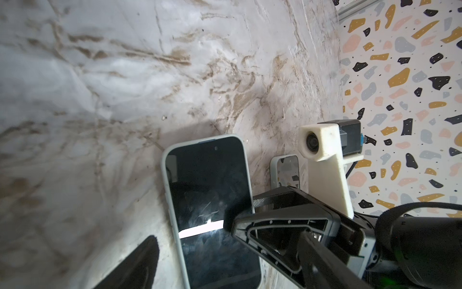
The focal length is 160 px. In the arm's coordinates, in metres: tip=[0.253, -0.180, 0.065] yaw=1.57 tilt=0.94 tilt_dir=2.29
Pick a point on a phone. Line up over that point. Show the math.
Phone: at (207, 190)
Going straight down, the gripper lands at: (188, 224)
Gap right in the image ≈ 0.013 m
Gap up in the image ≈ 0.023 m
Image right, in the arm's axes = (cos(yaw), sin(yaw)) = (cos(1.57), sin(1.57)) = (0.001, 1.000)
Image up, in the arm's axes = (-sin(yaw), cos(yaw)) = (-1.000, 0.001)
Move = gap right * image right + gap up * image up = 0.013 * (0.001, 1.000) + 0.023 * (-1.000, 0.001) = (-0.023, 0.013) m
Target = tip + move = (0.253, -0.180) + (-0.023, 0.013) = (0.230, -0.167) m
Length of the move = sqrt((-0.023)^2 + 0.013^2) = 0.026 m
Lined up before moving (within 0.02 m)? 0.026 >= 0.02, so no
